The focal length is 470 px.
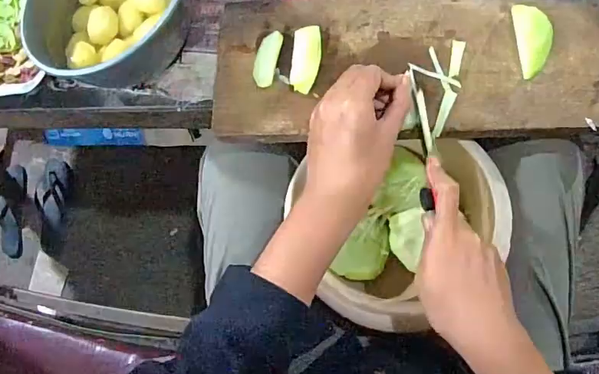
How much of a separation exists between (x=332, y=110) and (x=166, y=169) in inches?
35.64

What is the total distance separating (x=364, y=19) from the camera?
1.476 feet

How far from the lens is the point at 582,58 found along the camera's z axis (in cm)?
41.3

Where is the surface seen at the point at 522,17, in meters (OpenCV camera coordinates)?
(0.223, -0.170, 0.417)

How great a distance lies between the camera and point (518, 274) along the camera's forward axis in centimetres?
43.7

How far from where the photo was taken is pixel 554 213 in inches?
16.89

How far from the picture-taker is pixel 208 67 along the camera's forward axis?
19.90 inches

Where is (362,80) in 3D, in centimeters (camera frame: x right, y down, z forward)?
(5.1, -8.8, 38.2)

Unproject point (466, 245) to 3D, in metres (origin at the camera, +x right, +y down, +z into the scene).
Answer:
(0.130, 0.049, 0.356)

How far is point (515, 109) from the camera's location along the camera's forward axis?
1.359 feet

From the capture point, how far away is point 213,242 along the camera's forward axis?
1.698 ft

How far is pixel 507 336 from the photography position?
33.3cm

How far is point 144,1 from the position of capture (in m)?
0.456
